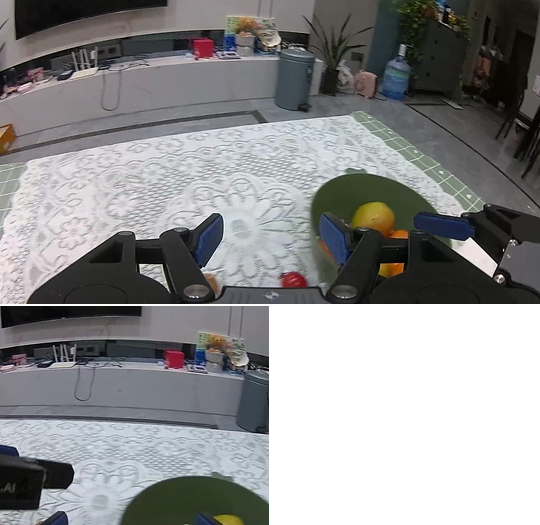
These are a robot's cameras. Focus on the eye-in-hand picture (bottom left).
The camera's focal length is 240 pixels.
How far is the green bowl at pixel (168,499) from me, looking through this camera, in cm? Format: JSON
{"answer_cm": 29.4}
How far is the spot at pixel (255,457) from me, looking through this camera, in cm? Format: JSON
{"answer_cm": 49.7}
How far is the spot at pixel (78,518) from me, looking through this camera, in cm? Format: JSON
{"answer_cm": 32.8}
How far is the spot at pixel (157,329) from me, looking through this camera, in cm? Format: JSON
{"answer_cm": 184.2}
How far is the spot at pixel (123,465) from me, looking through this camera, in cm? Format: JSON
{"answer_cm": 46.3}
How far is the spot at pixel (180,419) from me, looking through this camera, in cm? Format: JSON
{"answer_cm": 170.2}
